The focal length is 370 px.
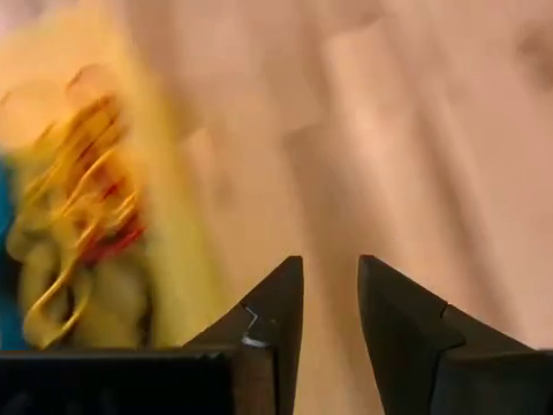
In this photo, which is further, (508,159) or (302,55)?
(302,55)

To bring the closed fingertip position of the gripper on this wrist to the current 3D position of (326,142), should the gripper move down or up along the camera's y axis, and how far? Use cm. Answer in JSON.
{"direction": "up", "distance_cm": 5.7}

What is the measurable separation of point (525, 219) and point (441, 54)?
0.337ft

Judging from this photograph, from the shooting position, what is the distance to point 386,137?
20.6cm

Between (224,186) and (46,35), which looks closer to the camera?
(224,186)

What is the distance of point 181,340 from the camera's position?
207 mm

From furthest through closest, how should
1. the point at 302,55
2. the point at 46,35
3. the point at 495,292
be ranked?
the point at 46,35 → the point at 302,55 → the point at 495,292

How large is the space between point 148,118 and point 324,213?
12.4 cm

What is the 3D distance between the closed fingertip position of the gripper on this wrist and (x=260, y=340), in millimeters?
52

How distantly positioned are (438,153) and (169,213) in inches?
6.07

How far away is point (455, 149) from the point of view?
0.646 ft

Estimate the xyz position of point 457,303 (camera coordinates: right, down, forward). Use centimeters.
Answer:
(9.3, 4.9, 18.4)

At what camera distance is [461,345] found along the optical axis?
5.7cm

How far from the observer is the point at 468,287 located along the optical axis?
18.4 centimetres

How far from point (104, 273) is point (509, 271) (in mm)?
216

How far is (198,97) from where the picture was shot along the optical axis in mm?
237

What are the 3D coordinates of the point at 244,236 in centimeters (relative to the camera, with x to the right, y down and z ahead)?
(-1.8, 1.7, 21.5)

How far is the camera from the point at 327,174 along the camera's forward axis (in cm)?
21.1

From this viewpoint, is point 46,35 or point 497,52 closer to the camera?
point 497,52

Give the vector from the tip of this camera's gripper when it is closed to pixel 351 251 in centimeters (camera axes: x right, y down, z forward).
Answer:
(2.3, 0.4, 9.2)

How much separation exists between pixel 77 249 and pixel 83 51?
0.131 meters

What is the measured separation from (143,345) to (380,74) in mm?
201

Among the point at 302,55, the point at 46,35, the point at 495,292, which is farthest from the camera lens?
the point at 46,35

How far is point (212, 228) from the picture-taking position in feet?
0.723

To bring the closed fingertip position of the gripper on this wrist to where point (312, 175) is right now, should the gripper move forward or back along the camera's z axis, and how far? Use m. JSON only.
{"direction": "forward", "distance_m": 0.104}

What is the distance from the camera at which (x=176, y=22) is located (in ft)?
0.820

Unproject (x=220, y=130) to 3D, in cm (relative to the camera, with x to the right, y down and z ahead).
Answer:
(-3.3, -4.6, 23.0)
